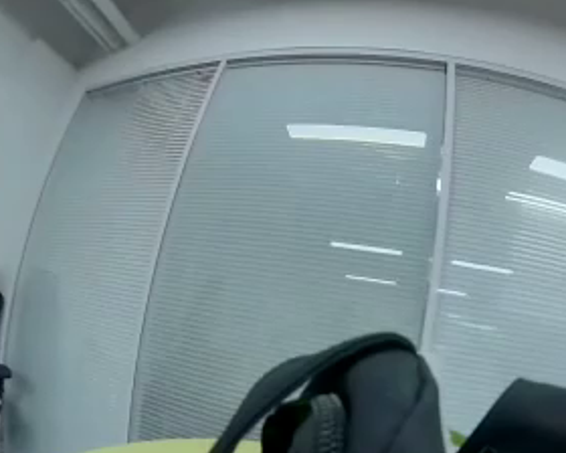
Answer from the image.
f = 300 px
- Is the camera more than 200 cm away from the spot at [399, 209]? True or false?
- False
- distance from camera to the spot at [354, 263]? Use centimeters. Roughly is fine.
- ~105 cm
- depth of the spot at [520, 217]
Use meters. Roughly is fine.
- ~0.95 m
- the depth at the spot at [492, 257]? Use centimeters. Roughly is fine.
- ~93 cm
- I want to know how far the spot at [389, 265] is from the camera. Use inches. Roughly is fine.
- ~40 in
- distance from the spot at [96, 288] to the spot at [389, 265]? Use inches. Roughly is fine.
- ~51 in
